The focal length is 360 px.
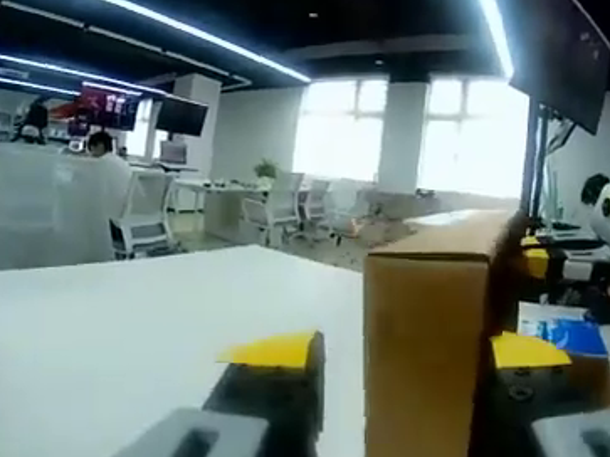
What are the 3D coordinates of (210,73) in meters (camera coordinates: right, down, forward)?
(-1.723, -2.530, 5.487)

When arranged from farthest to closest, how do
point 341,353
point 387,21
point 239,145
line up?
point 239,145, point 387,21, point 341,353

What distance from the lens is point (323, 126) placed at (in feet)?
17.35

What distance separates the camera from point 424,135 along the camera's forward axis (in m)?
4.41

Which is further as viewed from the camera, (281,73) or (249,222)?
(281,73)

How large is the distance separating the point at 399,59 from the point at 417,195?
1.87m

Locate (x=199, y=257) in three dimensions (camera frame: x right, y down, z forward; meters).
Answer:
(-0.292, 0.085, 0.938)

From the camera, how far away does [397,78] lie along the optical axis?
181.06 inches

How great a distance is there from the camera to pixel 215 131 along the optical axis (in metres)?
6.32

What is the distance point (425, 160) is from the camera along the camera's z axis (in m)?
4.42

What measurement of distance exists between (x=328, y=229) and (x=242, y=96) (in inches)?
127.91

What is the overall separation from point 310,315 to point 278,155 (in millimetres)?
5115

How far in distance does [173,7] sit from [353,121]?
3.05m

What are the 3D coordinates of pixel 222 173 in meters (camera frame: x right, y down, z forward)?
(-1.502, -0.927, 6.199)

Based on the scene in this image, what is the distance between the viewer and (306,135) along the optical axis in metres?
5.45

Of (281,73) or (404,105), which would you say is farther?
(281,73)

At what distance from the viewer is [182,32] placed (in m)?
3.86

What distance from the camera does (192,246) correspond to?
3.82 m

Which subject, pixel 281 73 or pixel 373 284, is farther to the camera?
pixel 281 73

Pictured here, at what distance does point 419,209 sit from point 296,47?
2710 mm

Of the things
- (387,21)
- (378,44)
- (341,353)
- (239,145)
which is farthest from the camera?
(239,145)

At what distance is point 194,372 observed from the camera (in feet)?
1.38

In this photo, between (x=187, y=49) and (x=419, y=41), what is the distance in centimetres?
325.5
